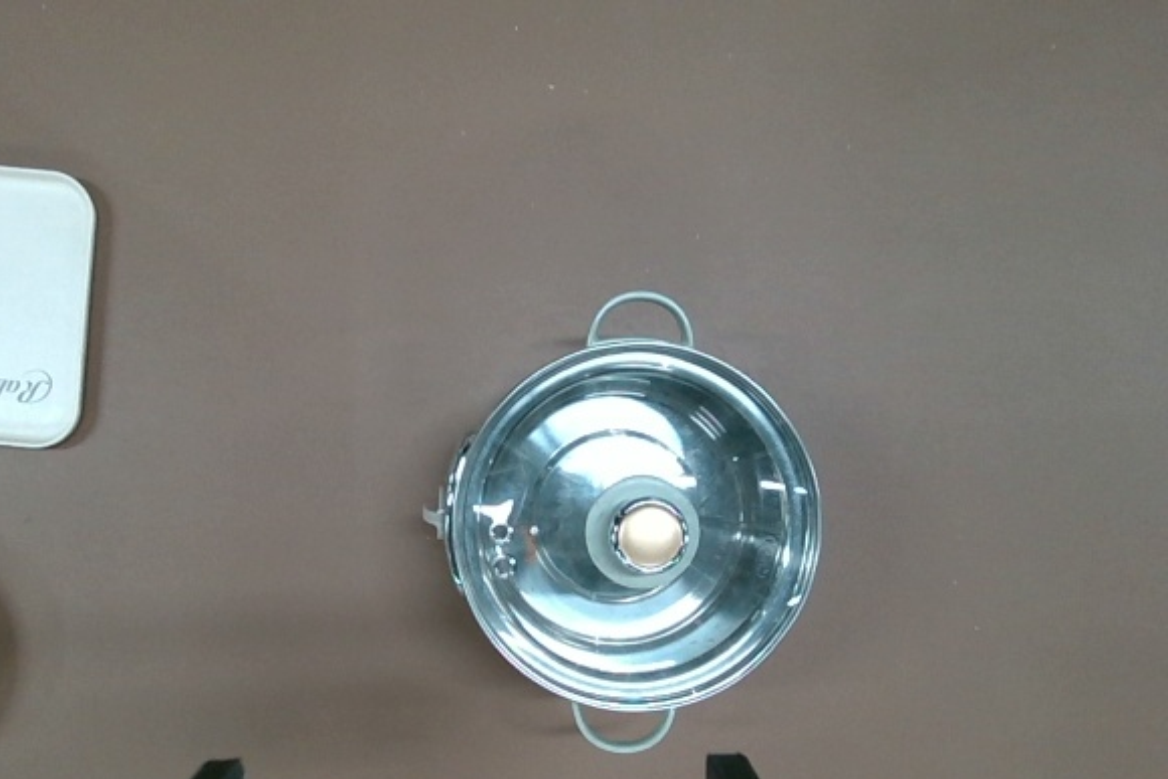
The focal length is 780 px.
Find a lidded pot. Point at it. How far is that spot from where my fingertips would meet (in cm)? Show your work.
Where the fingertips would meet: pixel (477, 770), depth: about 16.4 cm
Lidded pot: pixel (639, 536), depth: about 45.7 cm
Ahead = object depth - fingertip depth = 45.7 - 16.4 = 29.3 cm
Right of the fingertips: about 7.6 cm
Down from the fingertips: about -3.0 cm
Straight-line distance = sqrt(ahead^2 + right^2 + down^2) = sqrt(29.3^2 + 7.6^2 + (-3.0)^2) = 30.4 cm
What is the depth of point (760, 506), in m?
0.550
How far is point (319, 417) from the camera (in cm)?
63.0
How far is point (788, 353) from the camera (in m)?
0.637
